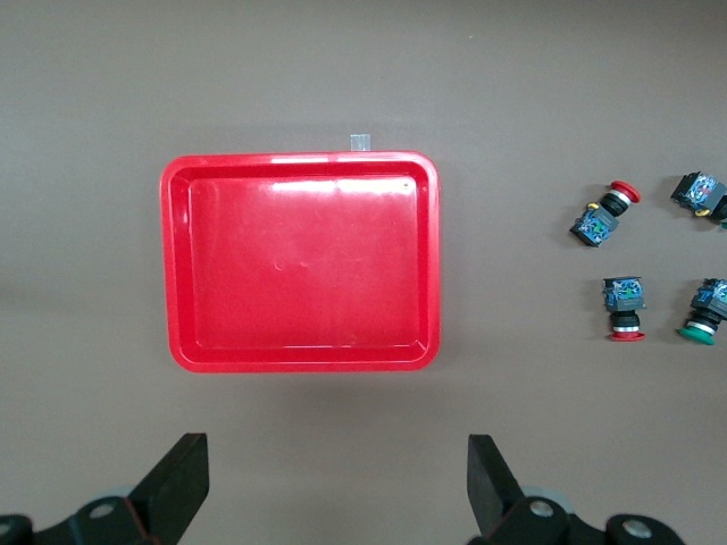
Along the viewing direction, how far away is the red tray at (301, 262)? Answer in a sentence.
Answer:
It's 55.4 centimeters away.
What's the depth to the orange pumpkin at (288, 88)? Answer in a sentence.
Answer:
I can't tell, because I don't see any orange pumpkin.
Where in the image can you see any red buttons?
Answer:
(604, 217)
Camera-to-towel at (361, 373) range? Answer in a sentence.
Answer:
This photo doesn't show any towel.
